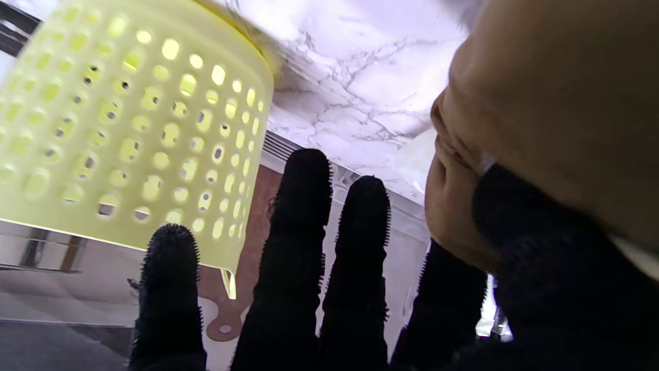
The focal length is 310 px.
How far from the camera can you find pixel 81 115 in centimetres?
18.4

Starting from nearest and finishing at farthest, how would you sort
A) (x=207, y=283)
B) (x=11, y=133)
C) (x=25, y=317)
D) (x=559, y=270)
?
(x=559, y=270) → (x=11, y=133) → (x=25, y=317) → (x=207, y=283)

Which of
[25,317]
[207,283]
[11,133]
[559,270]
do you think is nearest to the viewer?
[559,270]

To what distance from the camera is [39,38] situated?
0.200 meters

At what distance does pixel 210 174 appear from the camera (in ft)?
0.734

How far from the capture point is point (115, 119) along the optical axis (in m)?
0.189

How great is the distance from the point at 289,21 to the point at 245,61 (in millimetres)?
49

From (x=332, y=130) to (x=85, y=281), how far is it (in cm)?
36.7

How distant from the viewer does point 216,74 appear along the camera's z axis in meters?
0.222

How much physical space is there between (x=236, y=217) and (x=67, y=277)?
0.290m

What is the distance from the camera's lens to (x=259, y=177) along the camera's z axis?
56.6cm

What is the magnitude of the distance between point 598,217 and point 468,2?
0.437 feet

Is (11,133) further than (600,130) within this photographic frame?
Yes

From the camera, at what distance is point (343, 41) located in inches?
8.57

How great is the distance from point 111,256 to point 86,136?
0.295 m

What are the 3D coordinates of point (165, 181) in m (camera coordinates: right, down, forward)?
(-0.104, -0.002, 0.199)

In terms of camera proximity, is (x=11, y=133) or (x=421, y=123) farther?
(x=421, y=123)

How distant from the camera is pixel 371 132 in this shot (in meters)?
0.382

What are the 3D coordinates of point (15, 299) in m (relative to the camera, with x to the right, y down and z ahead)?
(-0.355, 0.129, 0.350)

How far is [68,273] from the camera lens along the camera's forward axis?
15.00 inches

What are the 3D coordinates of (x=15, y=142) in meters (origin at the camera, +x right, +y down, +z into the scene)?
(-0.179, -0.025, 0.177)

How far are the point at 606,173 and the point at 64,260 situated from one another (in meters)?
0.501

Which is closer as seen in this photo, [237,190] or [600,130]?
[600,130]
